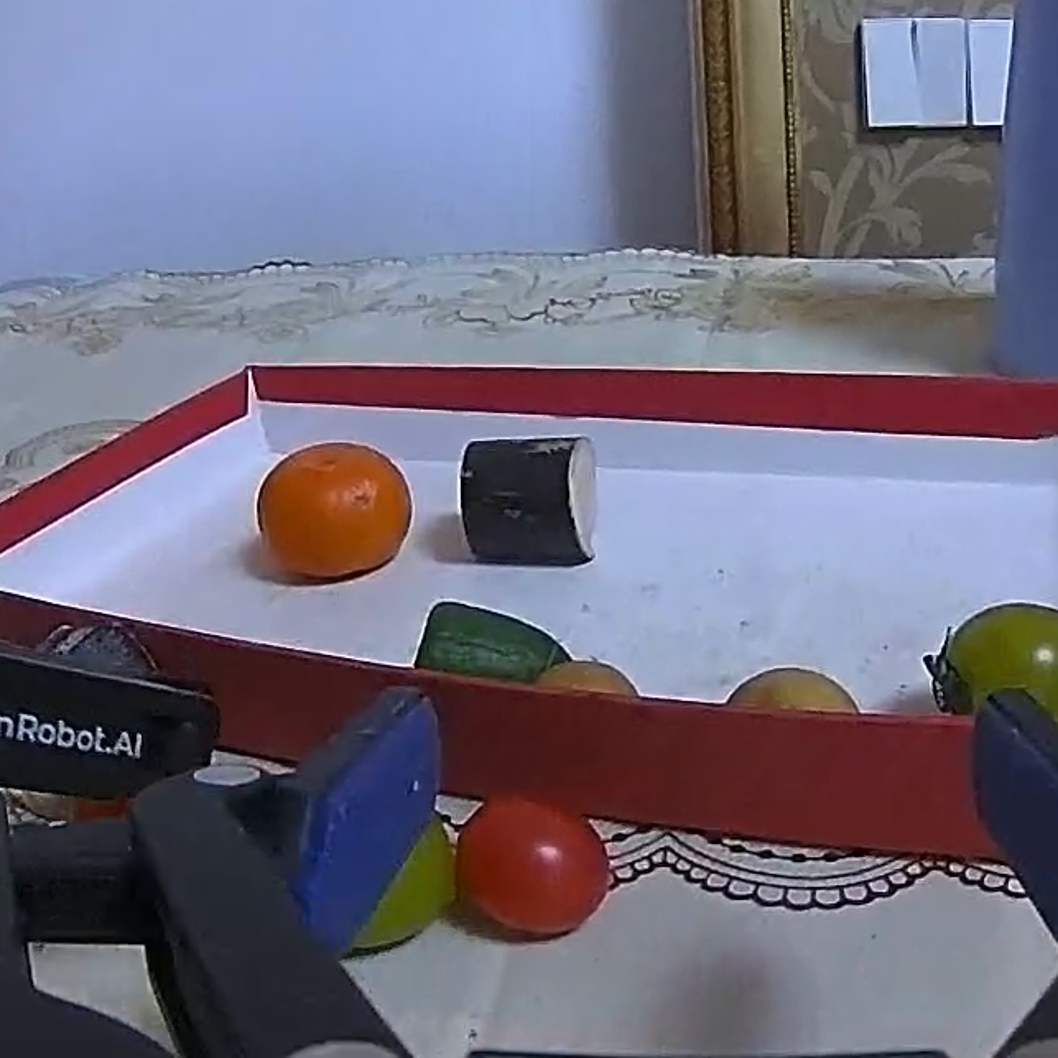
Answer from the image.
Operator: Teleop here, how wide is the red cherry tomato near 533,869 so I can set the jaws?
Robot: Approx. 2.8 cm
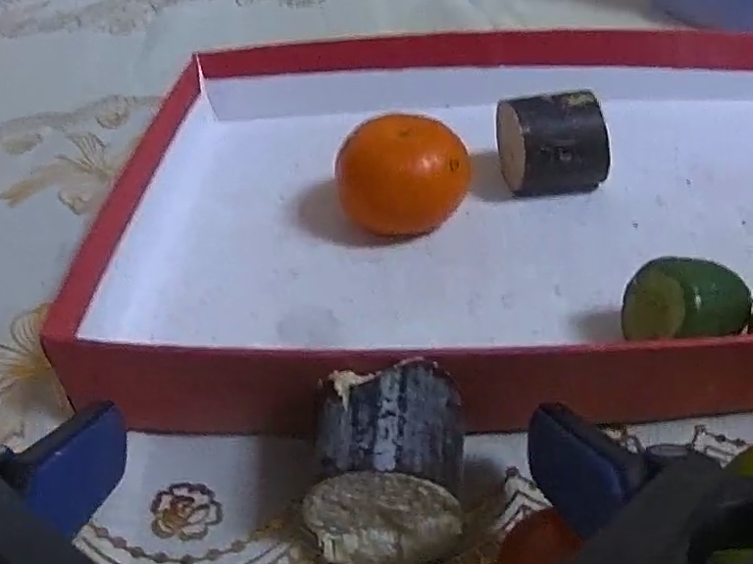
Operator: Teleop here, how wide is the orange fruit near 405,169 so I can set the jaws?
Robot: Approx. 4.4 cm
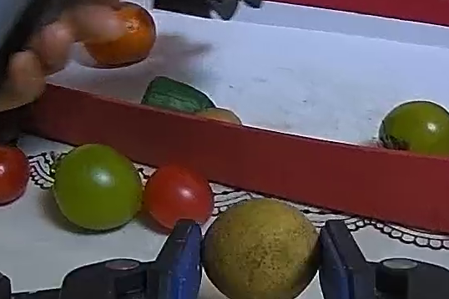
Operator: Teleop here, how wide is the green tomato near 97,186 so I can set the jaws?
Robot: Approx. 3.5 cm
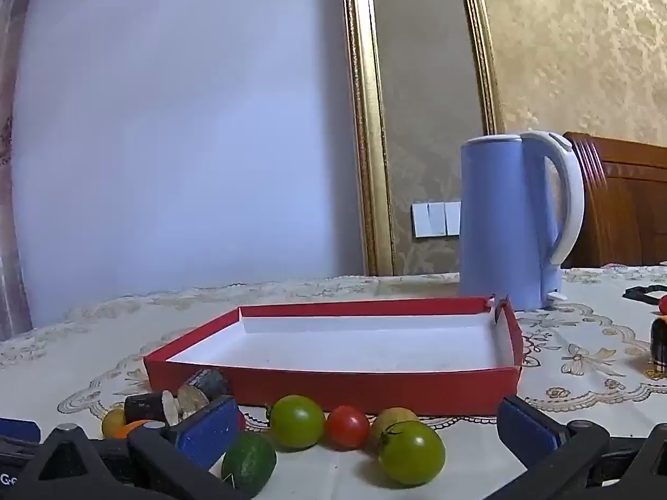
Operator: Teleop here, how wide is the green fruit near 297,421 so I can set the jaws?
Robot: Approx. 3.4 cm
